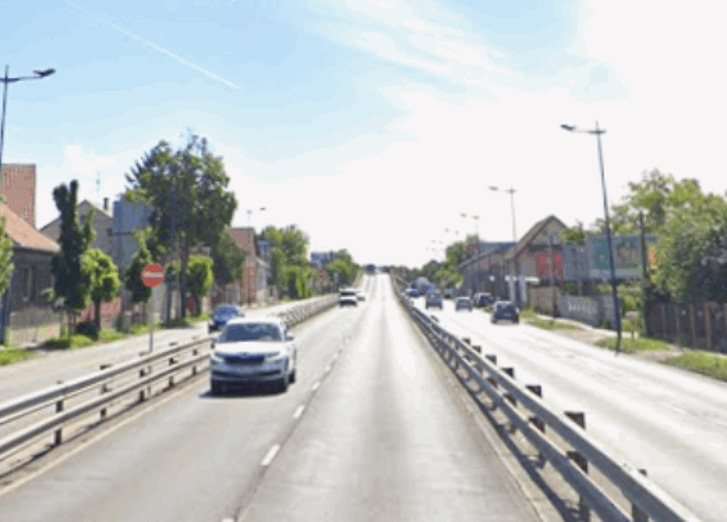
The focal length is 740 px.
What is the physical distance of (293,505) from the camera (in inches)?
352

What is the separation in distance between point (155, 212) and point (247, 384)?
5228 centimetres

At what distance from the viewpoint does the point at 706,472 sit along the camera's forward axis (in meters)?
12.1

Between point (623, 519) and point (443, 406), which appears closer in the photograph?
point (623, 519)

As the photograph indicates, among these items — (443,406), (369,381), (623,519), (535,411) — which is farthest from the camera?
(369,381)

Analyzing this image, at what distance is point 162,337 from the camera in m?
44.7

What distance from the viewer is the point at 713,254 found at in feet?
127

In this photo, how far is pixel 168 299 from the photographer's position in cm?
6295

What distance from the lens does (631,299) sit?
185 ft

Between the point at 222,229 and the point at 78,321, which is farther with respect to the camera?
the point at 222,229

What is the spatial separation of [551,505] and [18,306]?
3981 cm

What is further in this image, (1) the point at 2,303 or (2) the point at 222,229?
(2) the point at 222,229

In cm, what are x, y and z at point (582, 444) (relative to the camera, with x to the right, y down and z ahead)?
(233, 197, 821)

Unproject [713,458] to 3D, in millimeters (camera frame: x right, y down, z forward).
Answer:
(5935, 3363, 13237)

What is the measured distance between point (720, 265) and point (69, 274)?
108 feet

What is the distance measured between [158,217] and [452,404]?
180ft

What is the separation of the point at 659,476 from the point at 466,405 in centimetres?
667

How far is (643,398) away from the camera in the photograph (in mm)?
20702

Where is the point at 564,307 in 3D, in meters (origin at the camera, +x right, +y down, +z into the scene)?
(17.61, 4.10, 67.11)

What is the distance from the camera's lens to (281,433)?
1381 centimetres

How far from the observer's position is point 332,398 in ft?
61.4

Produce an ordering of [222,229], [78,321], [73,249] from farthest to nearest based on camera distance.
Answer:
[222,229] > [78,321] > [73,249]

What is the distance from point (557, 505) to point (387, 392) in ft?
35.1
